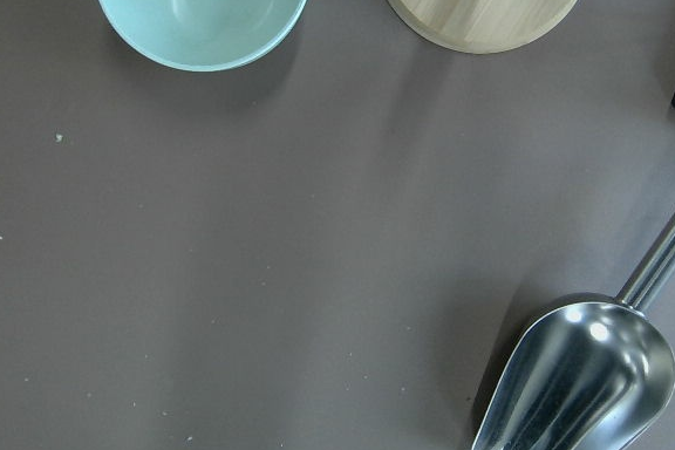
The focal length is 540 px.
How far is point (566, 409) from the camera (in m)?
0.349
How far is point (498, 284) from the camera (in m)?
0.374
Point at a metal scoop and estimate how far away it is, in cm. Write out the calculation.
Pixel: (588, 379)
Edge pixels: (578, 296), (669, 399)
Span in pixels = √((669 - 578)² + (399 - 296)²) = 137 px
True span ≈ 8.6 cm
Distance from the camera = focal length × true span / span in pixels = 540 × 8.6 / 137 = 33.9 cm
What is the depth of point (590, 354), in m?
0.344
